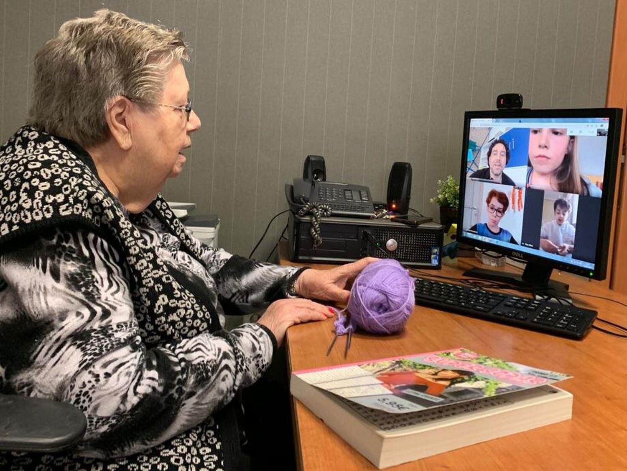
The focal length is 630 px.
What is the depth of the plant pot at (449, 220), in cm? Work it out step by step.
Edges: (446, 205), (446, 232)
True size across the line of sight ≈ 9.7 cm
Apparent size = 232 - 205 = 27 px
Distance = focal length × true size / apparent size = 630 × 9.7 / 27 = 226.3 cm
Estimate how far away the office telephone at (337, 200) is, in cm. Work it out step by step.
Edges: (289, 194), (373, 203)
True size across the line of sight ≈ 27.7 cm
Apparent size = √((373 - 289)² + (203 - 194)²) = 84 px
Distance = focal length × true size / apparent size = 630 × 27.7 / 84 = 207.8 cm
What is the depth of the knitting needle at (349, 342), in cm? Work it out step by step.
Edges: (350, 330), (346, 358)
True size across the line of sight ≈ 5.1 cm
Apparent size = √((350 - 346)² + (358 - 330)²) = 28 px
Distance = focal length × true size / apparent size = 630 × 5.1 / 28 = 114.8 cm
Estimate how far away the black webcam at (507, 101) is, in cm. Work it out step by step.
Edges: (495, 101), (523, 100)
True size across the line of sight ≈ 7.8 cm
Apparent size = √((523 - 495)² + (101 - 100)²) = 28 px
Distance = focal length × true size / apparent size = 630 × 7.8 / 28 = 175.5 cm
